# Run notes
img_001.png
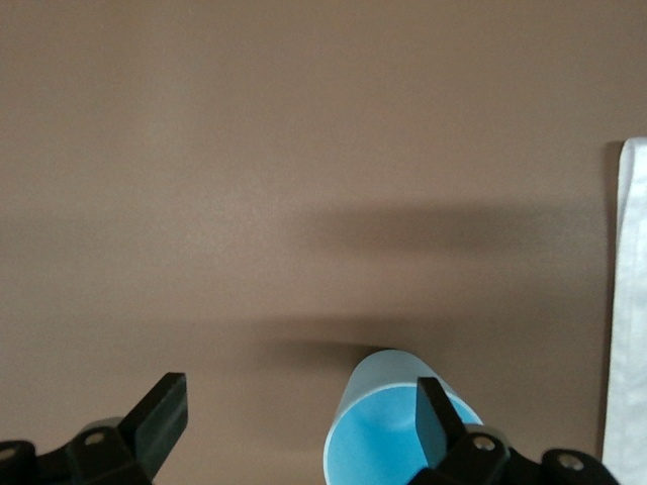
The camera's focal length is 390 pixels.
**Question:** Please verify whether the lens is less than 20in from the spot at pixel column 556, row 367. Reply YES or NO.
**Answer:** YES.

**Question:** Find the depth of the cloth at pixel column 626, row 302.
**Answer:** Around 9.5in.

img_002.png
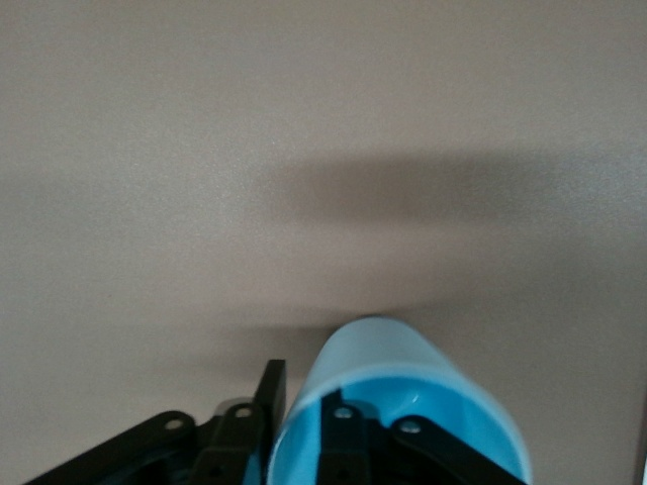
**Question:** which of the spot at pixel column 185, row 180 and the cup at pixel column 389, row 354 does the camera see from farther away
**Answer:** The spot at pixel column 185, row 180.

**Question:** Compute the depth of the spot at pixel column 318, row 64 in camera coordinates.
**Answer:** Around 6.9in.

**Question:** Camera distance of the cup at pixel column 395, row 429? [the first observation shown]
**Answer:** Around 10.0in.

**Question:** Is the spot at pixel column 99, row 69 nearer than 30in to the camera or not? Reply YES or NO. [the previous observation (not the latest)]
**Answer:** YES.

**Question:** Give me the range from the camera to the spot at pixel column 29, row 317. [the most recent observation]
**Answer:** Around 7.9in.

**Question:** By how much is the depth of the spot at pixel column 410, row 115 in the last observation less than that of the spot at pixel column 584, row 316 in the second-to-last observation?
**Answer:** 2.7in.

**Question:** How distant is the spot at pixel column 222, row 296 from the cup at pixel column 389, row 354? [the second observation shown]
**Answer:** Around 3.5in.

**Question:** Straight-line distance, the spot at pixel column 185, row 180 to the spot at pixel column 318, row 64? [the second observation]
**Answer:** Around 3.2in.

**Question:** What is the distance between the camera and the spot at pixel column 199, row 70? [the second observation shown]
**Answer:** Around 7.0in.

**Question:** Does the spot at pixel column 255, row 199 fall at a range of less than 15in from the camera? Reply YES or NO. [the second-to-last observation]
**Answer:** YES.

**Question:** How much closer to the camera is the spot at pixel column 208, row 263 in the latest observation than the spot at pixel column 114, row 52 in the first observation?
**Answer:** 2.7in.

